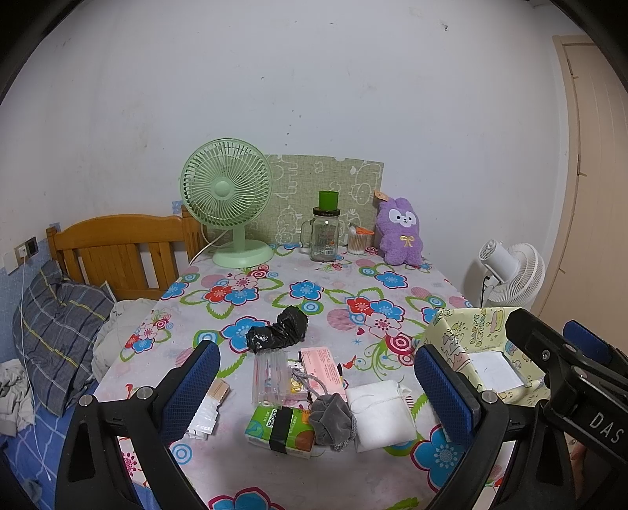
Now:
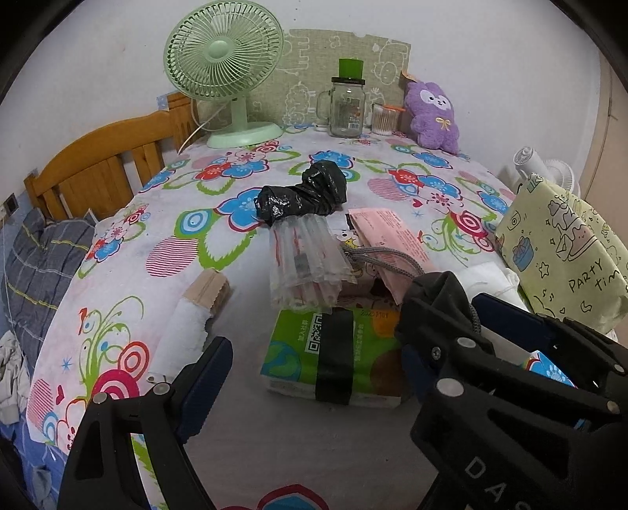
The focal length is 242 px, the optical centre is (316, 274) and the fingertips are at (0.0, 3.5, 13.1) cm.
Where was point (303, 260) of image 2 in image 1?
[269, 382]
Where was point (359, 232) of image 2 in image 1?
[303, 364]
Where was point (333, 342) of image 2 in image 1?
[280, 423]
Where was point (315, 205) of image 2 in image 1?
[283, 340]
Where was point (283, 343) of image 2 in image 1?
[256, 421]
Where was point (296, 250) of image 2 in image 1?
[266, 375]
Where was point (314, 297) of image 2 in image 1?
[274, 401]
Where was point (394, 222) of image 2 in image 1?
[326, 358]
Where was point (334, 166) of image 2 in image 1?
[298, 311]
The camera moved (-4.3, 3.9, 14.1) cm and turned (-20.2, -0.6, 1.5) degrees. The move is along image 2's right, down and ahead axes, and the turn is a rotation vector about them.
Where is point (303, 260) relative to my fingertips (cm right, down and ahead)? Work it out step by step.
In image 1: (269, 382)
Lens distortion: too large to triangulate
Depth ~ 14.5 cm
Right of the camera = (x - centre x) * depth / focal length = (303 - 316) * 14.5 / 242 = -0.8 cm
Down from the camera = (y - centre y) * depth / focal length = (260 - 274) * 14.5 / 242 = -0.8 cm
Offset = (right, down, depth) - fingertips = (-0.8, -0.8, 14.5) - (0.0, 3.5, 13.1) = (-0.8, -4.3, 1.4) cm
Would closing now pinch that exact spot? no
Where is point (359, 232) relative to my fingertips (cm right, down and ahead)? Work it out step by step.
In image 1: (303, 364)
Lens distortion: small
Corrected for the turn = (303, 364) rotated by (20.2, 0.6, -1.5) degrees = (307, 275)
Disparity in x = 307 - 359 = -52 px
Pixels from centre = 307 - 316 = -9 px
Depth = (focal length * move right - pixels from centre * move ahead) / disparity = (242 * (-4.3) - (-9) * 14.1) / (-52) = (-1040.6 - (-126.9)) / (-52) = -913.7 / (-52) = 17.6 cm
Right of the camera = (x - centre x) * depth / focal length = (359 - 316) * 17.6 / 242 = 3.1 cm
Down from the camera = (y - centre y) * depth / focal length = (232 - 274) * 17.6 / 242 = -3.1 cm
Offset = (right, down, depth) - fingertips = (3.1, -3.1, 17.6) - (0.0, 3.5, 13.1) = (3.1, -6.6, 4.5) cm
Would closing now pinch that exact spot? no
